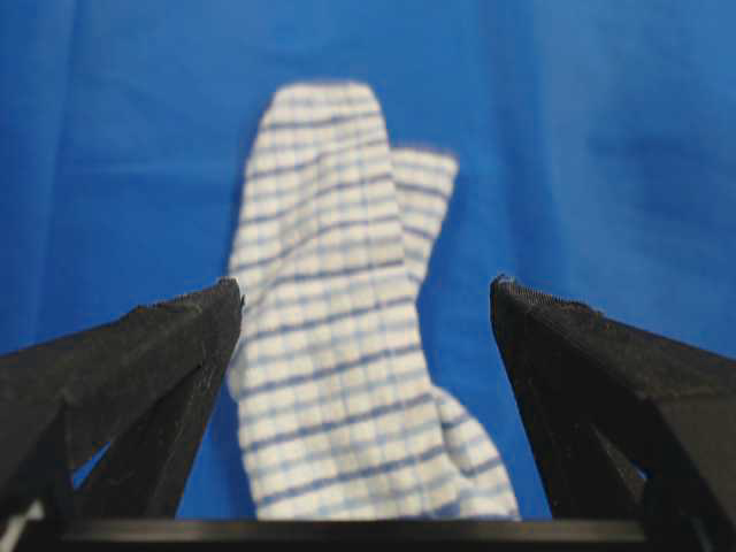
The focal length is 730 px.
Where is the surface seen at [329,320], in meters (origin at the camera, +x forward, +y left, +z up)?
(0.393, 0.014, -0.027)

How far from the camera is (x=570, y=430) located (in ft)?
0.43

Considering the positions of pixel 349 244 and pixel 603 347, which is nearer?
pixel 603 347

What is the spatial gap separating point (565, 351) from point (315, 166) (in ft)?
1.05

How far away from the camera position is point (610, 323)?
12.5 centimetres

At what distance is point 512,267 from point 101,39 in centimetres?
33.1

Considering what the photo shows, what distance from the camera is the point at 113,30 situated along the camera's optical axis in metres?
0.53

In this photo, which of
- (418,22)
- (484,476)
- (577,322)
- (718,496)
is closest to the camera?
(718,496)

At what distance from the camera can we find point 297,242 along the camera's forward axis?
1.342ft

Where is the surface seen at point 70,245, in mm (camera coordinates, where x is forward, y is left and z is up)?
(456, 178, 16)

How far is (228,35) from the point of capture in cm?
51.9

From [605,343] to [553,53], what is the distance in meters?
0.43

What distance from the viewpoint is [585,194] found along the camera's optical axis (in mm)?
458

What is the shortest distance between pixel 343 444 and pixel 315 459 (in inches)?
0.62

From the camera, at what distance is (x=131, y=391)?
0.358ft

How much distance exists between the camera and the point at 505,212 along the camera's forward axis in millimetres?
455

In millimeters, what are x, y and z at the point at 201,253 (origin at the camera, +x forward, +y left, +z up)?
(451, 94, 10)

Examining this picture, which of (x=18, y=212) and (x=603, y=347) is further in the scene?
(x=18, y=212)

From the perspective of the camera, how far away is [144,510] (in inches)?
4.84

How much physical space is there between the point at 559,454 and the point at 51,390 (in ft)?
0.28

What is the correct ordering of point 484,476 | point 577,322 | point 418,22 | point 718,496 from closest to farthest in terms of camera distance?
point 718,496, point 577,322, point 484,476, point 418,22

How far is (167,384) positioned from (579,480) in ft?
0.24

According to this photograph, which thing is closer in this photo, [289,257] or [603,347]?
[603,347]
